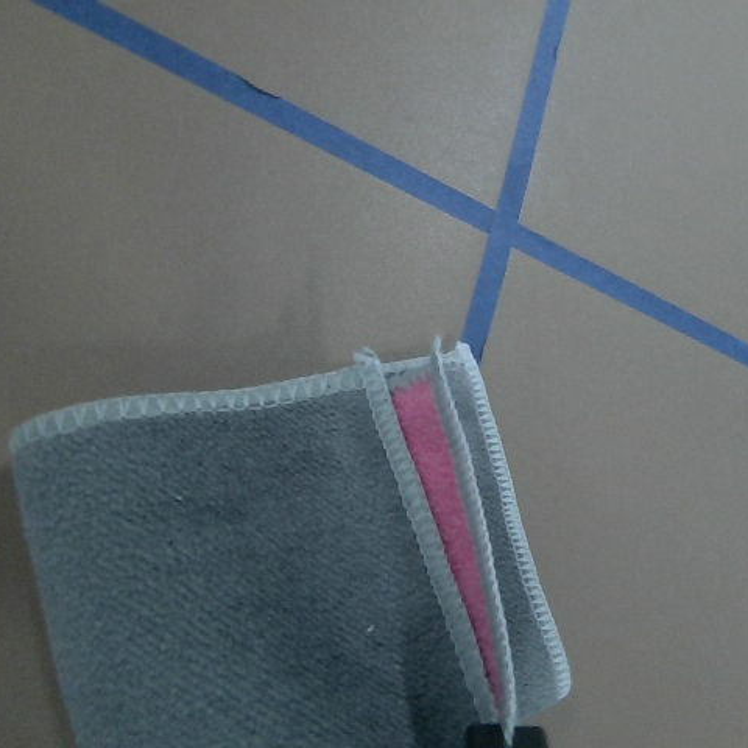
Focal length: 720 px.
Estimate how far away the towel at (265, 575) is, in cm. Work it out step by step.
Real span ≈ 13.6 cm
Edges: (45, 617), (521, 528)
Span in the image = √((521 - 45)² + (617 - 528)²) = 484 px
Depth = focal length × real span / span in the image = 720 × 13.6 / 484 = 20.2 cm
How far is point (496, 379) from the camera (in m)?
0.254
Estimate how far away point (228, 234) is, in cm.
22.0
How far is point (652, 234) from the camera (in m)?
0.303
